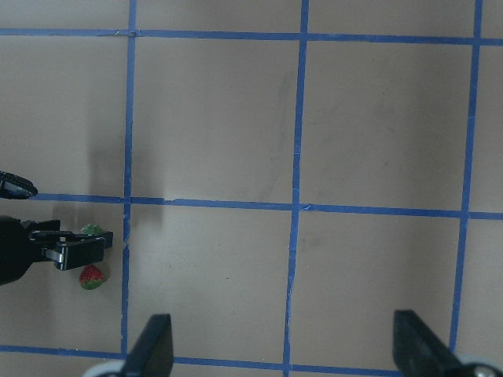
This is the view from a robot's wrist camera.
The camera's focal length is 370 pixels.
The lateral offset of the strawberry at (91,278) from the gripper fingertips is 24.4 centimeters left.
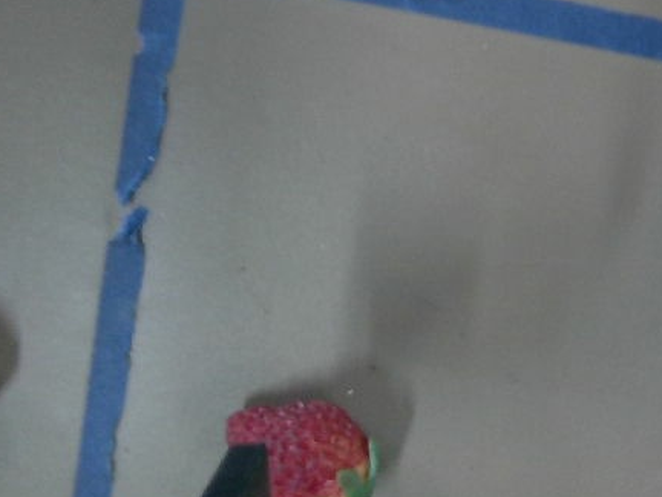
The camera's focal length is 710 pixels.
The lateral offset of the strawberry at (321,454) from the gripper fingertips is 3.7 centimeters left.
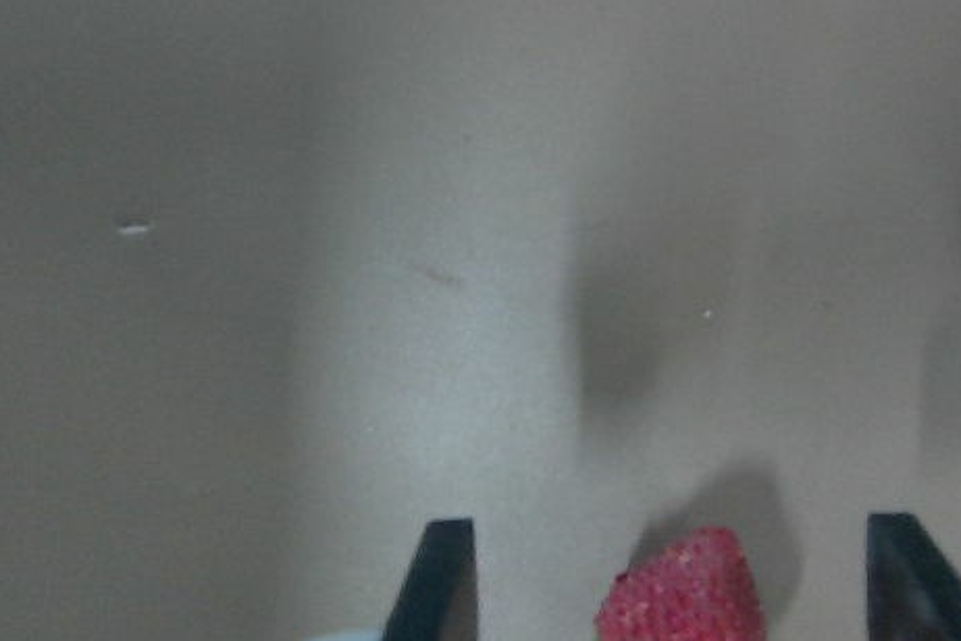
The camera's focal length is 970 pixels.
The lateral offset of the strawberry at (679,621) from the gripper fingertips is 0.3 centimeters right.
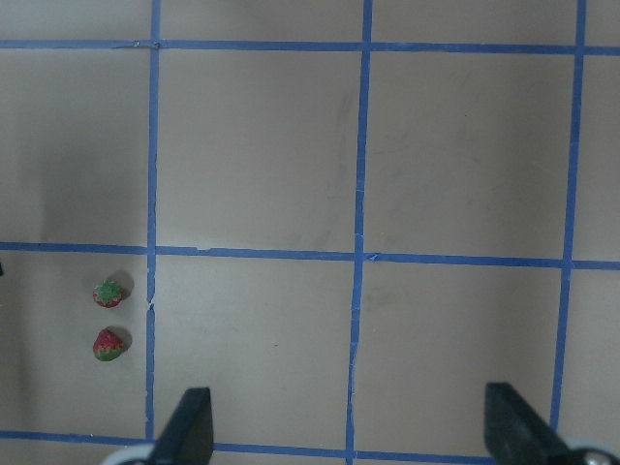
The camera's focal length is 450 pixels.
The lateral offset of the strawberry at (108,346) from the gripper fingertips is 24.9 centimeters left.
